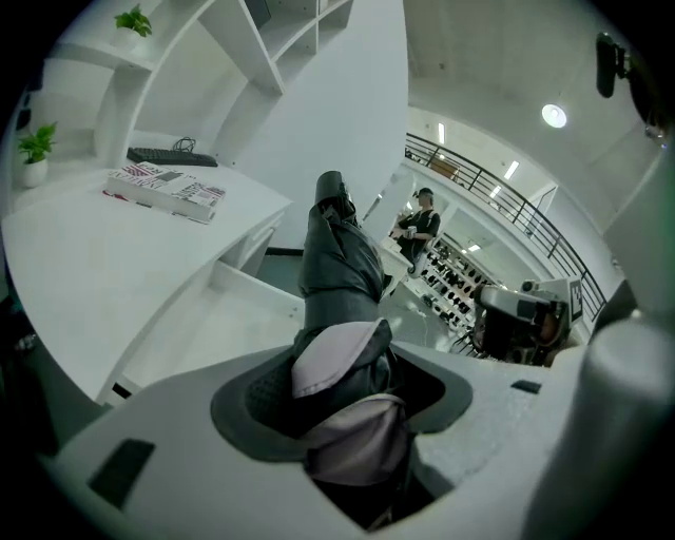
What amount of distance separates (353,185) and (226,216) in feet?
5.605

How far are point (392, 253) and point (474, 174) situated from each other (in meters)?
3.885

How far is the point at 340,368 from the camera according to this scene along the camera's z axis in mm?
75

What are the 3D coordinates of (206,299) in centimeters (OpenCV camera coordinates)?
(-33.5, 7.9, 32.8)

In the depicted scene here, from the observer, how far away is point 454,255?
3716 millimetres

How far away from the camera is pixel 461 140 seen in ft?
11.170

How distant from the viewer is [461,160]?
3.045 meters

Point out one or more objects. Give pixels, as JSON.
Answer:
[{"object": "umbrella", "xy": [339, 264]}]

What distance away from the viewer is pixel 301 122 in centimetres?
78.6

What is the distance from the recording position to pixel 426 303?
13.315ft

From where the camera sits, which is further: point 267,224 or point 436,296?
point 436,296

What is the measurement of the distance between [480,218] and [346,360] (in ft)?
14.451

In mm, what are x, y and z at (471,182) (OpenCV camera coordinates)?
(3266, -2095, 2966)

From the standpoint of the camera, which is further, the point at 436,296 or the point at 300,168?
the point at 436,296

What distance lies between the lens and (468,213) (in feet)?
9.748

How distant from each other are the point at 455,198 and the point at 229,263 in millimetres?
4356

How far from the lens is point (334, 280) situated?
10.4cm

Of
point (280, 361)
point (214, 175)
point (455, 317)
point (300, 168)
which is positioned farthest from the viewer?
point (455, 317)
